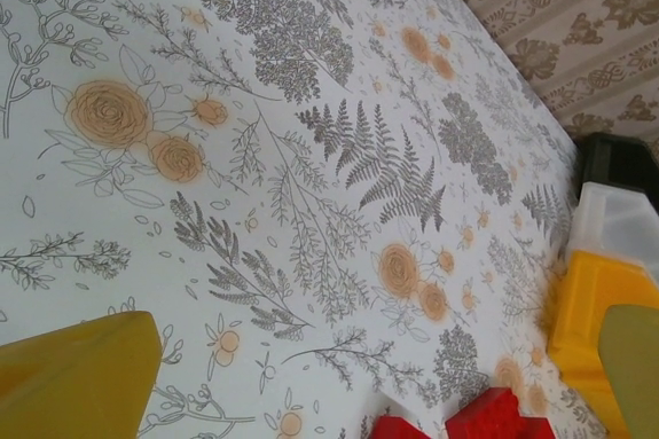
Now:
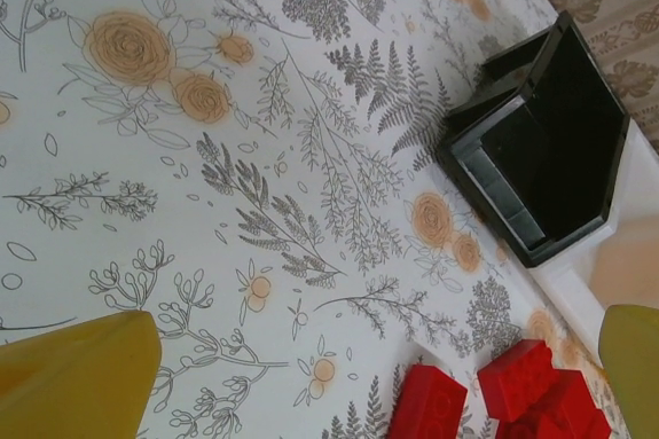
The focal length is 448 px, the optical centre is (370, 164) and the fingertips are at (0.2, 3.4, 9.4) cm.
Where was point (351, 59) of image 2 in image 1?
[320, 118]
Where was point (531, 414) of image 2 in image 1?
out of view
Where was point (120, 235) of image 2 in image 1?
[92, 293]
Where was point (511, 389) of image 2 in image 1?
[478, 438]
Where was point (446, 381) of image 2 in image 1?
[413, 432]
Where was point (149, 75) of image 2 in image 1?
[127, 138]
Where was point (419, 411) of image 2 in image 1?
out of view
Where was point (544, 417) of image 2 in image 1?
out of view
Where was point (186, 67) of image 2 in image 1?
[162, 130]
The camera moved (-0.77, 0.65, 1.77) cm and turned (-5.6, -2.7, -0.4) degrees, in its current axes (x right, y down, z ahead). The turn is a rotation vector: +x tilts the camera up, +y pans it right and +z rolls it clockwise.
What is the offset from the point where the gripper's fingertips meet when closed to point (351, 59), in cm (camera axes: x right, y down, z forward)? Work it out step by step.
In image 1: (320, 118)
Lens distortion: small
Corrected for the turn = (320, 118) rotated by (5.6, 2.7, 0.4) degrees = (341, 73)
Parallax in y = 73 - 59 = 14 px
Pixels from centre = 73 - 164 = -91 px
Depth = (focal length * move down - pixels from centre * move ahead) / parallax = (448 * 0.65 - (-91) * 1.77) / 14 = (291.2 - (-161.07)) / 14 = 452.27 / 14 = 32.3 cm
Right of the camera = (x - centre x) * depth / focal length = (351 - 370) * 32.3 / 448 = -1.4 cm
Down from the camera = (y - centre y) * depth / focal length = (59 - 164) * 32.3 / 448 = -7.6 cm
Offset = (right, down, depth) - fingertips = (-1.4, -7.6, 32.3) - (0.2, 3.4, 9.4) = (-1.6, -11.0, 22.9) cm
Would the fingertips close on that exact spot? no
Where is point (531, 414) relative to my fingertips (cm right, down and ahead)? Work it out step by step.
In image 1: out of view, so can't triangulate
Estimated depth ≈ 30.0 cm
Right of the camera ≈ 10.9 cm
Down from the camera ≈ 16.9 cm
Offset = (right, down, depth) - fingertips = (10.9, 16.9, 30.0) - (0.2, 3.4, 9.4) = (10.7, 13.5, 20.6) cm
Would the fingertips close on that exact spot? no
